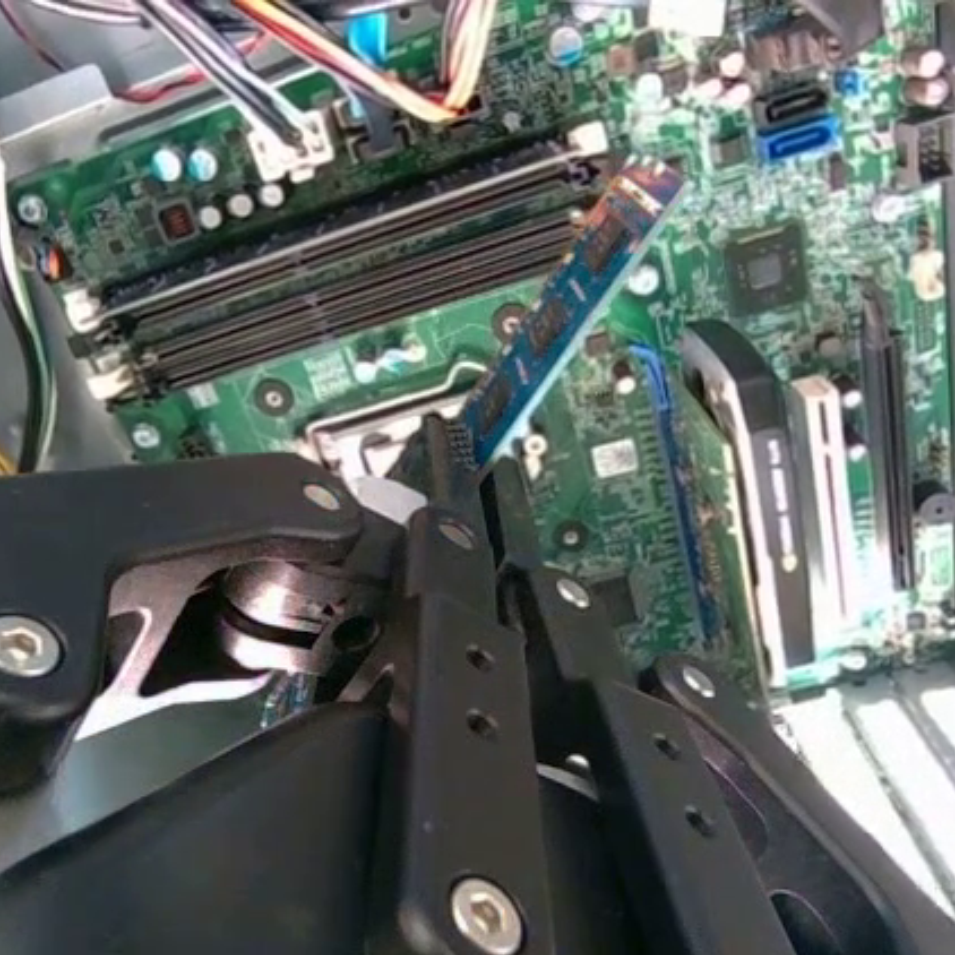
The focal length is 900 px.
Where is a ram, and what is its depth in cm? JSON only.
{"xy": [562, 317], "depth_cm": 15.8}
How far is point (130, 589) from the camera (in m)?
0.091
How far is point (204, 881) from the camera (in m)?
0.066
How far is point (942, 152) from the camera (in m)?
0.228
